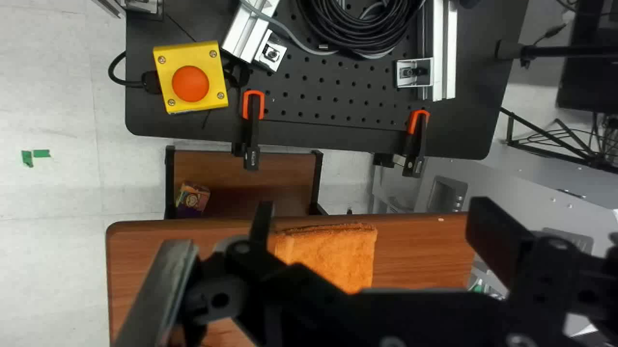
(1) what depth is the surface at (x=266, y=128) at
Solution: 50 cm.
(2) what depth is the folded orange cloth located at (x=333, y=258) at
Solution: 51 cm.
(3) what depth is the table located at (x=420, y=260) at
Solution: 61 cm.
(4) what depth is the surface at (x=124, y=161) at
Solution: 110 cm.
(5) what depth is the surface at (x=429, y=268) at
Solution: 62 cm.
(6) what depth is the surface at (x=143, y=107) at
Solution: 45 cm.
